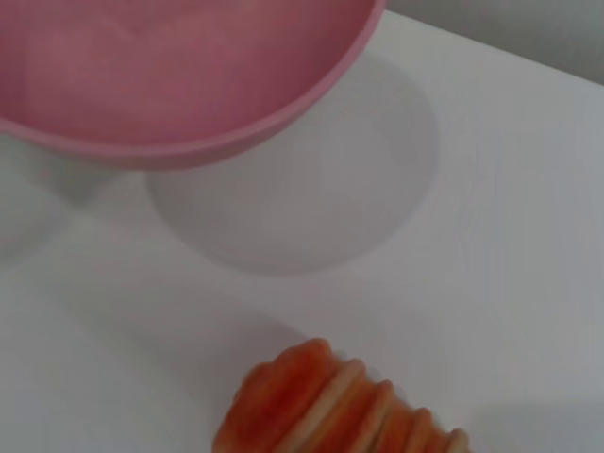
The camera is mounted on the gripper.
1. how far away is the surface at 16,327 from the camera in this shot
Roughly 24.0 cm.
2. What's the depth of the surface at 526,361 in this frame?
Roughly 23.4 cm.
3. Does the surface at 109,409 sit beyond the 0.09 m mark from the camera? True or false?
True.
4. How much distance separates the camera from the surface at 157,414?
Roughly 22.1 cm.
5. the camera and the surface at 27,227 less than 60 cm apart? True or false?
True.
